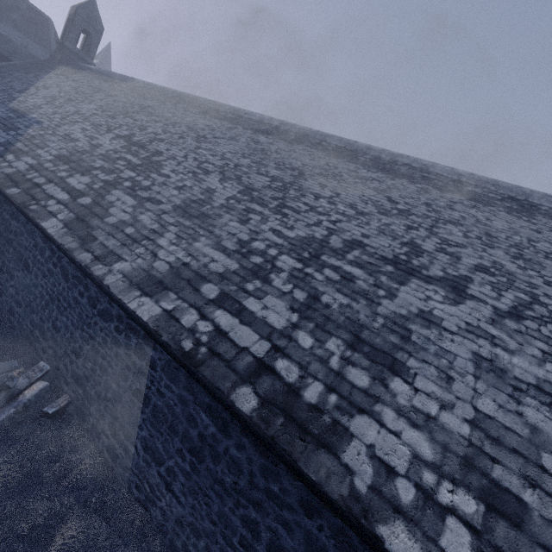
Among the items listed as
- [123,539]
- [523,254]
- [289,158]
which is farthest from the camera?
[289,158]

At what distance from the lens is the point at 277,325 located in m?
4.25

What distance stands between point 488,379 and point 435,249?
9.43ft

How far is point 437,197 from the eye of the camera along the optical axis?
24.6ft

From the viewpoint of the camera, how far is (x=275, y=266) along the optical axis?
205 inches

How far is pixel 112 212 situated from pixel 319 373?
5.76 metres

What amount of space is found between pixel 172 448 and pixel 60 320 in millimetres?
3639

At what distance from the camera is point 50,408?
16.1 feet

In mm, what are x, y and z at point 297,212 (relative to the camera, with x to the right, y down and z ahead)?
(511, -1534, 6680)

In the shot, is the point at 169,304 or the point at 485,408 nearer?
the point at 485,408

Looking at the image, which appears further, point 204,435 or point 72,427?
point 72,427

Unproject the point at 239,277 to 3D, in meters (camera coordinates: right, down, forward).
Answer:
(-0.66, 0.02, 4.96)

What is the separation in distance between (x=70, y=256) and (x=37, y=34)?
27.1m

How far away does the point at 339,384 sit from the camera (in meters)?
3.63

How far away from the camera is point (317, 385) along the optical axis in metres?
3.62

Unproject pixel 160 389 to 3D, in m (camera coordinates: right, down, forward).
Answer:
(-1.77, 1.74, 4.24)

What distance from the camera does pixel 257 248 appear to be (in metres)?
5.59

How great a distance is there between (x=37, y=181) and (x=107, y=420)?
6499 millimetres

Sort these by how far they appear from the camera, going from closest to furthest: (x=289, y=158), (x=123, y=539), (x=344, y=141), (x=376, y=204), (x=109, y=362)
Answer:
(x=123, y=539) → (x=109, y=362) → (x=376, y=204) → (x=289, y=158) → (x=344, y=141)

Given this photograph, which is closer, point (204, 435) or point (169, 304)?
point (204, 435)

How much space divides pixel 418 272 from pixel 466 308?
99 centimetres

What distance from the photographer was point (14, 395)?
189 inches

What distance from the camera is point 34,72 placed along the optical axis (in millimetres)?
16109
